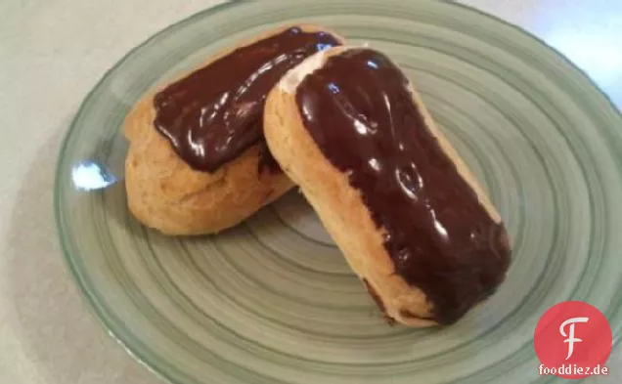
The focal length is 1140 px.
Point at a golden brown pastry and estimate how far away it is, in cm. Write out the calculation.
Pixel: (387, 186)
Edges: (303, 63), (471, 307)
Apparent size = √((471 - 303)² + (307 - 63)²) = 296 px
Real size ≈ 11.0 cm
Depth = focal length × real size / apparent size = 1140 × 11.0 / 296 = 42.4 cm
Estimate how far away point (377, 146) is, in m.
0.42
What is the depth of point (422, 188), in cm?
41.5
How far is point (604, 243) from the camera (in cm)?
45.9
